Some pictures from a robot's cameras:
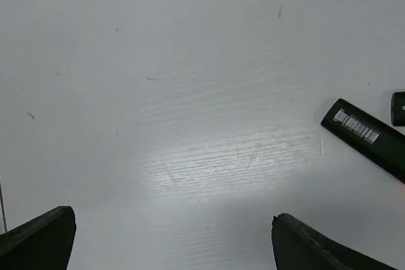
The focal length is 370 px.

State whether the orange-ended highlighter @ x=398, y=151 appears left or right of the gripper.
Confirmed: right.
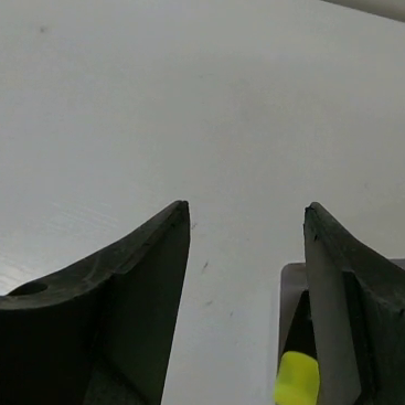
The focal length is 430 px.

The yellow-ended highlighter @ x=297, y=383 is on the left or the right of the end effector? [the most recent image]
I'd say right.
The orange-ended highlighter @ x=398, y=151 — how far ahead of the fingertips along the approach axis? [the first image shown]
It's 3.6 in.
